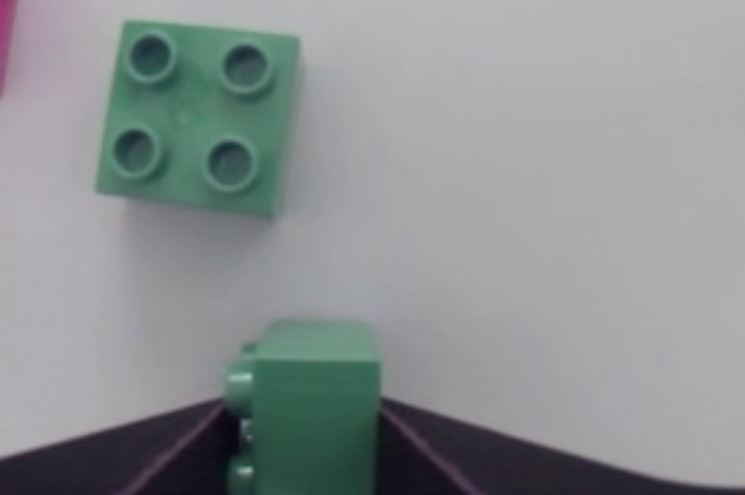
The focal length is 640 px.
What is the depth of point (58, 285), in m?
0.126
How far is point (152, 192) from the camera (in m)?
0.106
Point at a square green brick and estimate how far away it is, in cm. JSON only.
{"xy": [206, 78], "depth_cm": 10.5}
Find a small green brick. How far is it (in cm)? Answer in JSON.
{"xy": [302, 385], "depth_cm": 9.5}
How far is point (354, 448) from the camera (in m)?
0.096
